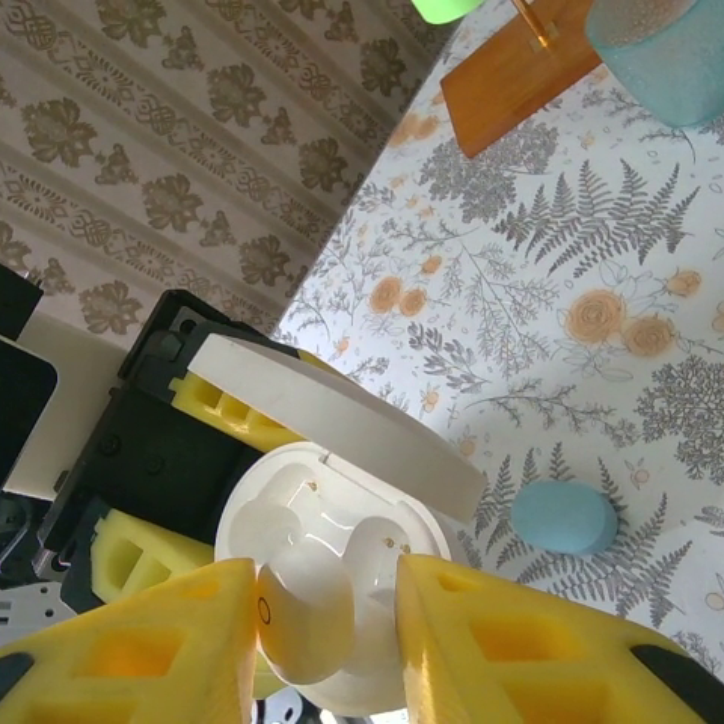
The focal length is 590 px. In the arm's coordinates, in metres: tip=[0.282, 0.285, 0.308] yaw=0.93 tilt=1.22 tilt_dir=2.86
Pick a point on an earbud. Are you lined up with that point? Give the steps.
Earbud: pixel (320, 611)
Going straight down, the gripper lands at: (371, 597)
Gap right in the image ≈ -0.009 m
Gap up in the image ≈ -0.002 m
Image right, in the arm's axes = (cos(yaw), sin(yaw)) = (cos(0.93), sin(0.93)) = (0.598, 0.802)
Image up, in the arm's axes = (-sin(yaw), cos(yaw)) = (-0.802, 0.598)
Move = gap right * image right + gap up * image up = -0.009 * (0.598, 0.802) + (-0.002) * (-0.802, 0.598) = (-0.004, -0.008) m
New position = tip + move = (0.282, 0.285) + (-0.004, -0.008) = (0.278, 0.277) m
Distance to move = sqrt((-0.004)^2 + (-0.008)^2) = 0.009 m
Lined up (within 0.02 m)? 0.009 < 0.02, so yes
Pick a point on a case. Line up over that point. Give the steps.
Case: pixel (341, 521)
Going straight down, the gripper lands at: (371, 597)
Gap right in the image ≈ -0.006 m
Gap up in the image ≈ 0.014 m
Image right, in the arm's axes = (cos(yaw), sin(yaw)) = (cos(0.93), sin(0.93)) = (0.598, 0.802)
Image up, in the arm's axes = (-sin(yaw), cos(yaw)) = (-0.802, 0.598)
Move = gap right * image right + gap up * image up = -0.006 * (0.598, 0.802) + 0.014 * (-0.802, 0.598) = (-0.015, 0.004) m
New position = tip + move = (0.282, 0.285) + (-0.015, 0.004) = (0.267, 0.289) m
Distance to move = sqrt((-0.015)^2 + 0.004^2) = 0.016 m
Lined up before moving (within 0.02 m)? 0.016 < 0.02, so yes
